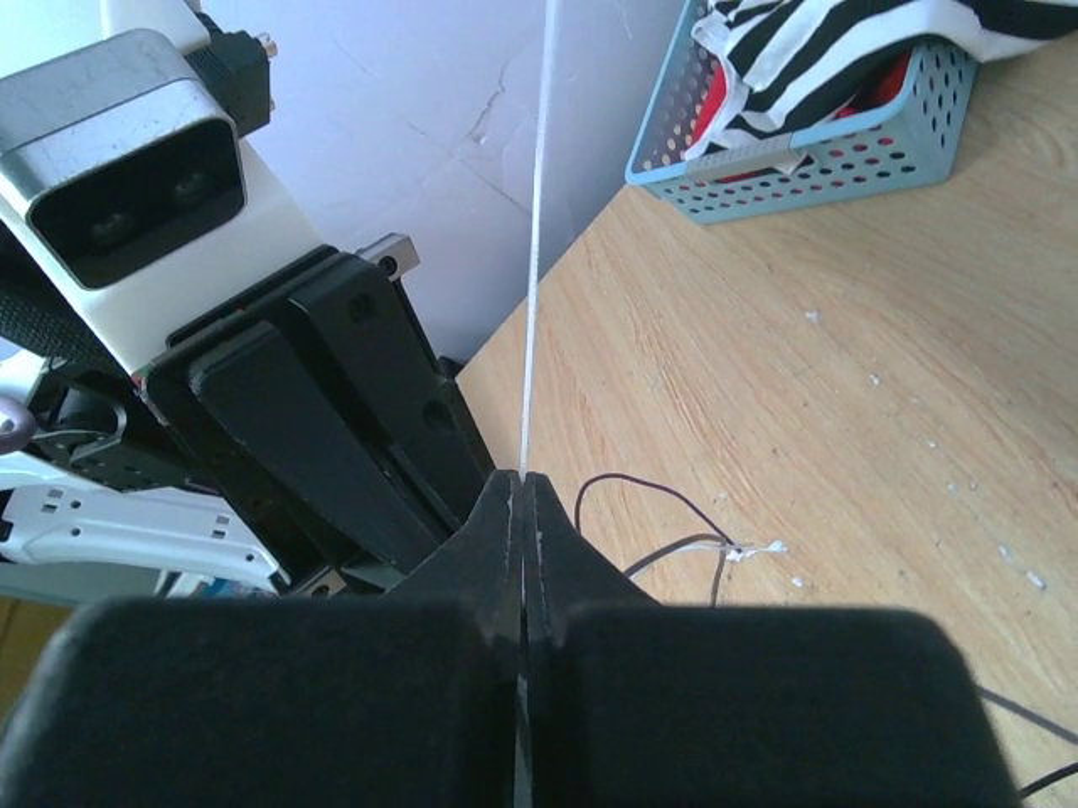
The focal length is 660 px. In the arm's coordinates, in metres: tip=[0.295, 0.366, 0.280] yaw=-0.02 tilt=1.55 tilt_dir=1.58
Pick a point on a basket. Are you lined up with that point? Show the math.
Basket: pixel (896, 147)
Where the gripper would land, going straight down: (979, 692)
Offset right in the image ≈ 0.079 m (as if seen from straight overhead; perspective puts the point's pixel left of the landing spot)
Offset up in the image ≈ 0.271 m
Image right, in the arm's axes = (cos(yaw), sin(yaw)) = (cos(-0.02), sin(-0.02)) = (1.000, -0.020)
Image up, in the arm's axes = (-sin(yaw), cos(yaw)) = (0.020, 1.000)
Move = offset right * image right + offset up * image up = 0.079 * (1.000, -0.020) + 0.271 * (0.020, 1.000) = (0.084, 0.269) m
Goal = tip + move = (0.295, 0.366) + (0.084, 0.269) = (0.379, 0.635) m
Length of the move = sqrt(0.084^2 + 0.269^2) = 0.282 m
Lined up (within 0.02 m)? 0.282 >= 0.02, so no
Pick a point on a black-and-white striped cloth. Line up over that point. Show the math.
Black-and-white striped cloth: pixel (795, 58)
Where the gripper would land, going straight down: (979, 692)
Offset right in the image ≈ 0.060 m (as if seen from straight overhead; perspective puts the point's pixel left of the landing spot)
Offset up in the image ≈ 0.354 m
Image right, in the arm's axes = (cos(yaw), sin(yaw)) = (cos(-0.02), sin(-0.02)) = (1.000, -0.020)
Image up, in the arm's axes = (-sin(yaw), cos(yaw)) = (0.020, 1.000)
Move = offset right * image right + offset up * image up = 0.060 * (1.000, -0.020) + 0.354 * (0.020, 1.000) = (0.067, 0.353) m
Goal = tip + move = (0.295, 0.366) + (0.067, 0.353) = (0.362, 0.719) m
Length of the move = sqrt(0.067^2 + 0.353^2) = 0.359 m
Lined up before the move (within 0.02 m)? 0.359 >= 0.02, so no
